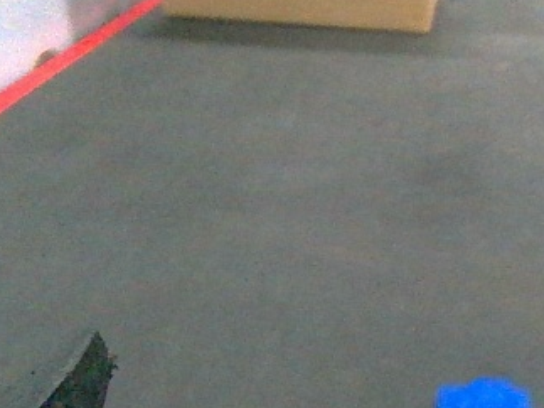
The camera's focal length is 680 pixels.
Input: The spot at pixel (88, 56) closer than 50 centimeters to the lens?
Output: No
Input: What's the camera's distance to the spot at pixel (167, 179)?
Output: It's about 69.4 centimeters away.
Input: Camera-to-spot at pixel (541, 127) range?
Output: It's 77.8 centimeters away.
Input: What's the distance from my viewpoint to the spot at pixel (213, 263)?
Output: About 56.0 centimeters.
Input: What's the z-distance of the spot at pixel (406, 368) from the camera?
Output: 44.2 centimeters from the camera.
